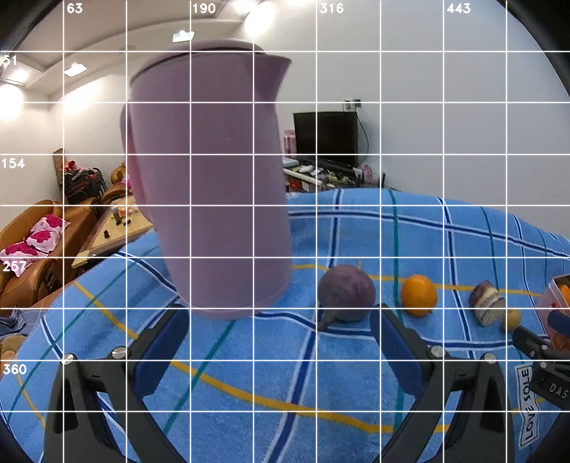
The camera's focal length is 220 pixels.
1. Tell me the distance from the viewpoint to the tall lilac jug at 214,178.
0.137 meters
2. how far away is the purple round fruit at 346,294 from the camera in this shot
0.159 meters
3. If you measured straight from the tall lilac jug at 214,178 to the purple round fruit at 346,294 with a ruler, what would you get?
0.128 meters
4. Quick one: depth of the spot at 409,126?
1.101 meters
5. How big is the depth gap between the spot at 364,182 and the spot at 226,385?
1.261 meters
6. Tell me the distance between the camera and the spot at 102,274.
0.212 meters
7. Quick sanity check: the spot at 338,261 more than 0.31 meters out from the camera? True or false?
false
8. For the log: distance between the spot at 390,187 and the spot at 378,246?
1.448 meters
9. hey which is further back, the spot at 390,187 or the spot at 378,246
the spot at 390,187
